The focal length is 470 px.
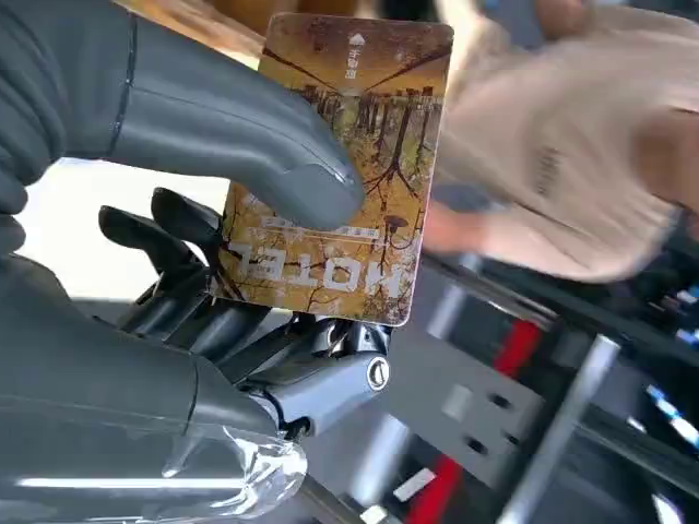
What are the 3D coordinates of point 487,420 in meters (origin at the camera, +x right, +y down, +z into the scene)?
(0.269, 0.311, 0.920)

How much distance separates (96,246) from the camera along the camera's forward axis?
30.5cm

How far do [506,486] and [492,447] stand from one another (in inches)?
2.79

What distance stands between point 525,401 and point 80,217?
845mm

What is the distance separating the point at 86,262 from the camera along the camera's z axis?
30.6 cm

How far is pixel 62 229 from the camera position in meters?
0.283

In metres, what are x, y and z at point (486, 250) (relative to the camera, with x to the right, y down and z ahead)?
(0.215, -0.018, 0.744)

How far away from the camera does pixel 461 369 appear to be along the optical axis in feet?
3.233

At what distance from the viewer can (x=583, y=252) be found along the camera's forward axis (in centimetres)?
74.5

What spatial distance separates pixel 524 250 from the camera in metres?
0.747

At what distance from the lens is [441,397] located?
98.1cm

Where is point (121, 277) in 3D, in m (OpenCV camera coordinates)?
(-0.162, 0.011, 0.332)

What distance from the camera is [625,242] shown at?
723 mm

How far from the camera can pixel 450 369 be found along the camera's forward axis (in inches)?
39.17
